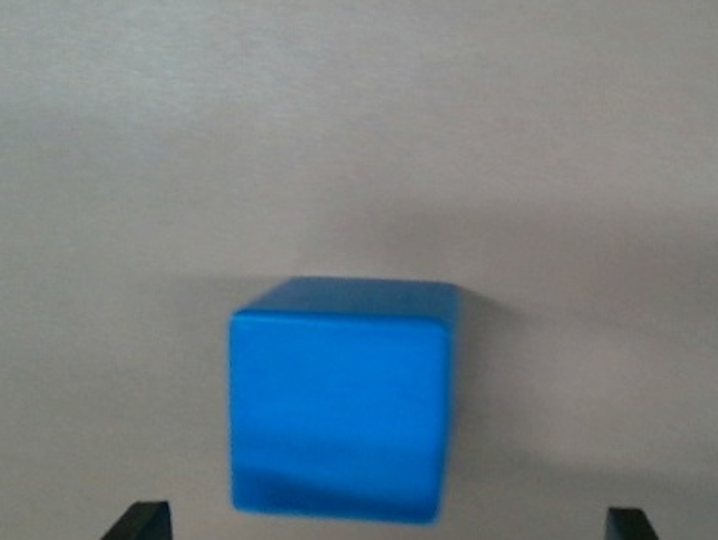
Query: Between the spot at (179, 458) and the spot at (613, 27), which is further from where the shot was taken?
Result: The spot at (179, 458).
Query: Between the spot at (44, 238) and the spot at (671, 108), which is further from where the shot was taken?
Result: The spot at (44, 238).
Query: Between the spot at (676, 140) and the spot at (211, 255), which is further from where the shot was taken?
Result: The spot at (211, 255).
Query: From the camera, how far is the spot at (330, 85), in cm? Roughly is fine.
Result: 21 cm.
Query: distance the spot at (44, 238) and the spot at (613, 27)
I need it in cm. Roughly is fine.
Result: 17 cm.
Query: How far is the spot at (330, 85) to the spot at (211, 255), in cm? Roughly is fine.
Result: 6 cm.
